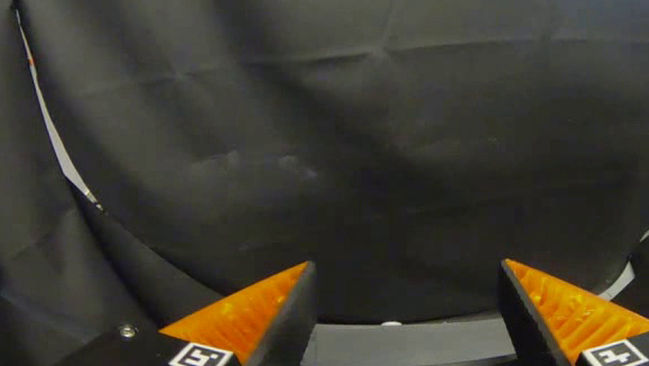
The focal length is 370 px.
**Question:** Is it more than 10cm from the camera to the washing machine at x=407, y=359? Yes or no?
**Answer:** yes

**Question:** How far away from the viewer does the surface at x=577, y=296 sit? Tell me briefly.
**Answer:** Looks like 10.4cm.

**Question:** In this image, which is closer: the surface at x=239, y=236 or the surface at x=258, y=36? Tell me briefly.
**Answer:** The closer one is the surface at x=258, y=36.

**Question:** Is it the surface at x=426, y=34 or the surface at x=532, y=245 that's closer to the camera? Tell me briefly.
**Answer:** Closer: the surface at x=426, y=34

